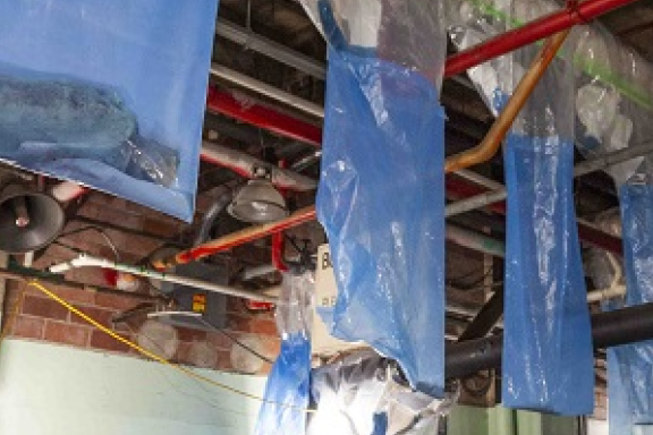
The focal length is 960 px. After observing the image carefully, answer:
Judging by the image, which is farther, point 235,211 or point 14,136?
point 235,211

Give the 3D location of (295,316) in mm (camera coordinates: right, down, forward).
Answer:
(-144, 501, 4984)

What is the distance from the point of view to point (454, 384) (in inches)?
173

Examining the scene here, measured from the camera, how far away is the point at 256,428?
4.97 m

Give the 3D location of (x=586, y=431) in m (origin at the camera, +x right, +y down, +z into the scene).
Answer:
(2.07, 1.71, 7.48)

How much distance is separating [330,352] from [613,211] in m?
1.83

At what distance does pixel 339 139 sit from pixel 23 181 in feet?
8.22

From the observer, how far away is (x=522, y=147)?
2965mm

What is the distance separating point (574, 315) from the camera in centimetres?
289

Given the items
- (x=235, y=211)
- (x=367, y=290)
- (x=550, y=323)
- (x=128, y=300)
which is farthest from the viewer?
(x=128, y=300)

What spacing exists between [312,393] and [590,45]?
2586mm

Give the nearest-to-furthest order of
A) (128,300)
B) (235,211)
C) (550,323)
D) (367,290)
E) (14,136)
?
(14,136) → (367,290) → (550,323) → (235,211) → (128,300)

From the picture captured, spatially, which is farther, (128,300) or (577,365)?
(128,300)

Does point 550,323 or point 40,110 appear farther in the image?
point 550,323

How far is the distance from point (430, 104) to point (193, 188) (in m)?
1.15

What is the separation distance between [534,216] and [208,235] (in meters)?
2.19

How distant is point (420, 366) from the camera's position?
231cm

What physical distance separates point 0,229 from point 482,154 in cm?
228

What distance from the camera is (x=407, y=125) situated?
96.2 inches

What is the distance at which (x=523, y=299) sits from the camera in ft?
9.21

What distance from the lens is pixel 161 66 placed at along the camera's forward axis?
1.46 metres

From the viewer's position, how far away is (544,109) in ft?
9.94

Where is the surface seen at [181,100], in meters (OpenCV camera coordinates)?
(-0.21, -0.18, 1.50)
